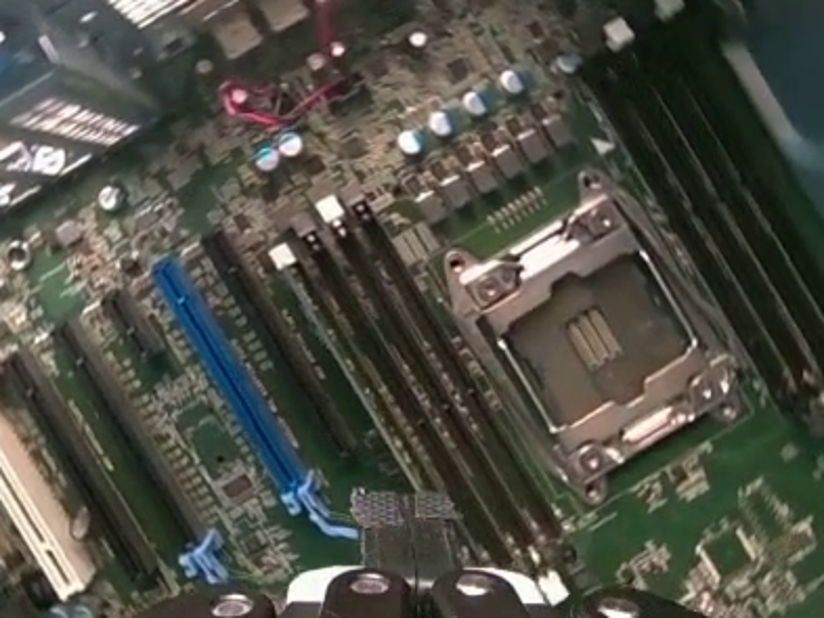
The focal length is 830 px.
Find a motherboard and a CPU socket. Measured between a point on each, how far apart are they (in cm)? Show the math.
Motherboard: at (481, 246), depth ≈ 29.4 cm
CPU socket: at (602, 359), depth ≈ 29.2 cm
Gap in the image plane ≈ 5.9 cm
Depth gap = 29.4 - 29.2 = 0.2 cm
Straight-line distance = sqrt(gap in the image plane^2 + depth gap^2) = sqrt(5.9^2 + 0.2^2) = 5.9 cm
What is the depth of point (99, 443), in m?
0.293
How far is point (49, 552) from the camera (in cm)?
27.9
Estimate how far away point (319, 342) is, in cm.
29.3
